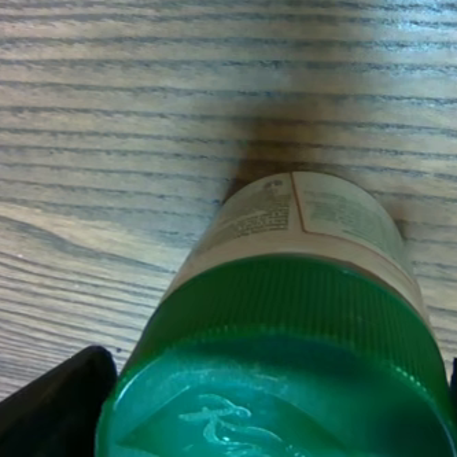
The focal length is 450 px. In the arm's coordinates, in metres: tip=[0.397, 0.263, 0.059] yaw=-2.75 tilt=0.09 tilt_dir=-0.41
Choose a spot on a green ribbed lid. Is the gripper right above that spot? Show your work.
Green ribbed lid: at (286, 375)
Where the gripper would land: (299, 244)
Gap right in the picture ≈ 0.001 m
Gap up in the picture ≈ 0.019 m (as if seen from straight overhead; perspective puts the point's pixel below the landing spot)
Picture right, in the arm's axes = (cos(yaw), sin(yaw)) = (cos(-2.75), sin(-2.75)) = (-0.924, -0.382)
Picture up, in the arm's axes = (-sin(yaw), cos(yaw)) = (0.382, -0.924)
Move = gap right · picture right + gap up · picture up = 0.001 · (-0.924, -0.382) + 0.019 · (0.382, -0.924) = (0.006, -0.018) m
Goal = tip + move = (0.397, 0.263) + (0.006, -0.018) = (0.403, 0.245) m
Length of the move = √(0.006² + (-0.018)²) = 0.019 m
Lined up (within 0.02 m)? 0.019 < 0.02, so yes
